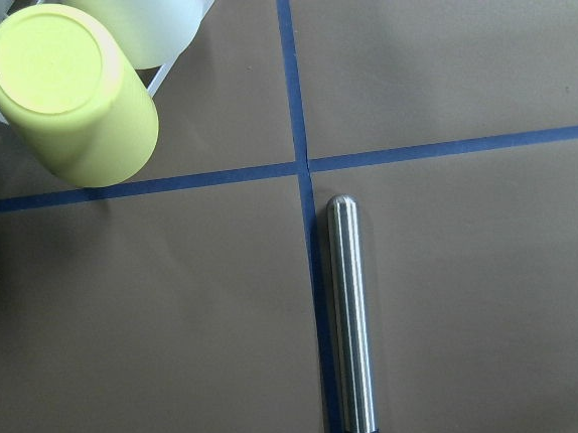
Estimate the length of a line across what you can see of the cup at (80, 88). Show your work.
Real size ≈ 5.8 cm
Edge pixels: (18, 134), (124, 57)
Size in the image = √((124 - 18)² + (134 - 57)²) = 131 px
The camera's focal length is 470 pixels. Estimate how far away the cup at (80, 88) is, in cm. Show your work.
Depth = focal length · real size / size in the image = 470 · 5.8 / 131 = 20.8 cm
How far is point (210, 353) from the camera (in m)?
0.357
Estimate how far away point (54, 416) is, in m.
0.358
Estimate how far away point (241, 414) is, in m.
0.358
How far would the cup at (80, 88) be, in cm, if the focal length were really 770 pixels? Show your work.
Depth = focal length · real size / size in the image = 770 · 5.8 / 131 = 34.1 cm
